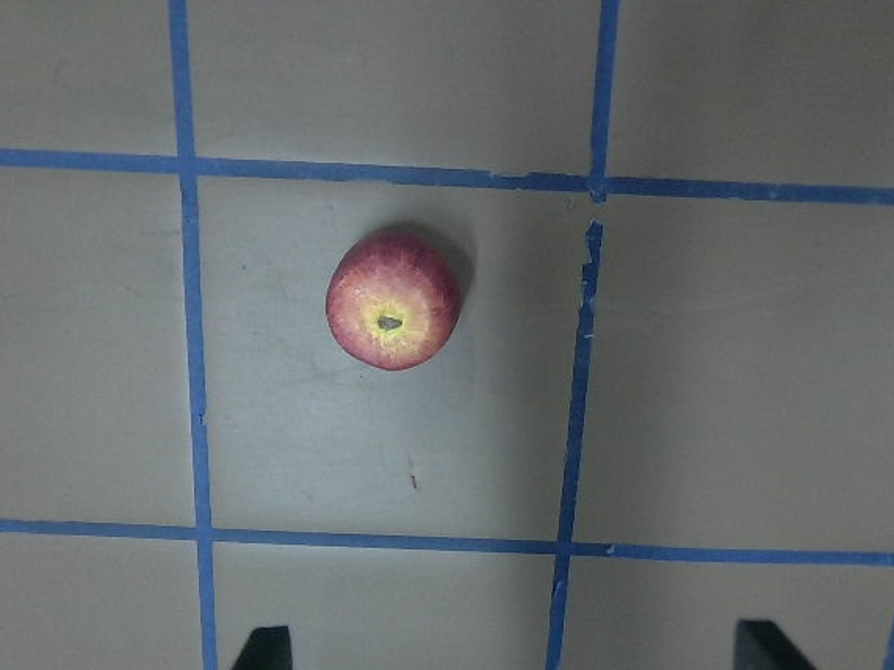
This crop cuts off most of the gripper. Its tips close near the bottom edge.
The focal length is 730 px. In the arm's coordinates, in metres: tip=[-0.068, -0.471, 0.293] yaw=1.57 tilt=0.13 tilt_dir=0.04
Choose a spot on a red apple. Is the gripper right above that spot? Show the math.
Red apple: pixel (393, 298)
Going straight down, the gripper lands at: (471, 355)
Gap right in the image ≈ -0.041 m
Gap up in the image ≈ 0.045 m
Image right, in the arm's axes = (cos(yaw), sin(yaw)) = (cos(1.57), sin(1.57)) = (0.001, 1.000)
Image up, in the arm's axes = (-sin(yaw), cos(yaw)) = (-1.000, 0.001)
Move = gap right × image right + gap up × image up = -0.041 × (0.001, 1.000) + 0.045 × (-1.000, 0.001) = (-0.045, -0.041) m
Target = tip + move = (-0.068, -0.471) + (-0.045, -0.041) = (-0.113, -0.512) m
Length of the move = √((-0.045)² + (-0.041)²) = 0.061 m
Lined up (within 0.02 m)? 0.061 ≥ 0.02, so no
